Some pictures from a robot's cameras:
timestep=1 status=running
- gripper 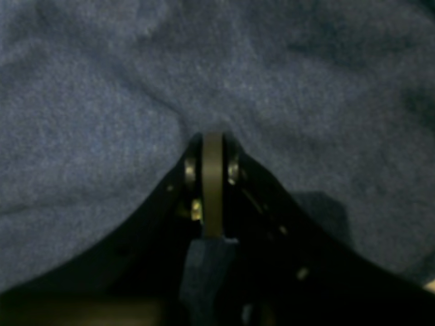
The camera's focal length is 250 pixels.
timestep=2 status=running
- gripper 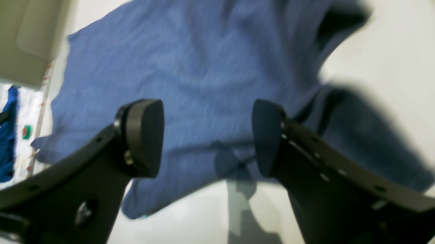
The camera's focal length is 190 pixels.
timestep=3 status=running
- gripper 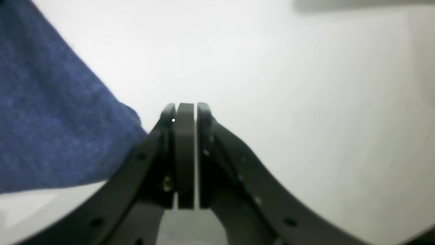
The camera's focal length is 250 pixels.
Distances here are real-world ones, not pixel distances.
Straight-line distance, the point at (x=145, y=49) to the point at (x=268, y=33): 71 millimetres.
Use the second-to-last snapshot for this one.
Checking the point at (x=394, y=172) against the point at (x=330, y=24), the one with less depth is the point at (x=394, y=172).
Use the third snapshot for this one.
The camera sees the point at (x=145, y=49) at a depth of 128 millimetres.
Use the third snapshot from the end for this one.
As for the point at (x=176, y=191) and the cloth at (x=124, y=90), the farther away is the cloth at (x=124, y=90).
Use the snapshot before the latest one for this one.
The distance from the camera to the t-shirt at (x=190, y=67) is 255 millimetres.
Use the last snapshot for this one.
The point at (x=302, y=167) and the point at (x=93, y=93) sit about 132 millimetres from each other.
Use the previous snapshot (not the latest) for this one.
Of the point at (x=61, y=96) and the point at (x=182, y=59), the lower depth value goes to the point at (x=182, y=59).
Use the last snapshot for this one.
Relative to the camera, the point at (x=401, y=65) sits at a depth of 184 millimetres.
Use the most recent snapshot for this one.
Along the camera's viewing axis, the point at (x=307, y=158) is 166 millimetres out.
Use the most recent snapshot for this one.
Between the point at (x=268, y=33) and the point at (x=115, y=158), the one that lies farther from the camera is the point at (x=268, y=33).
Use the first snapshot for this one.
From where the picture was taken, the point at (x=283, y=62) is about 110 millimetres away.
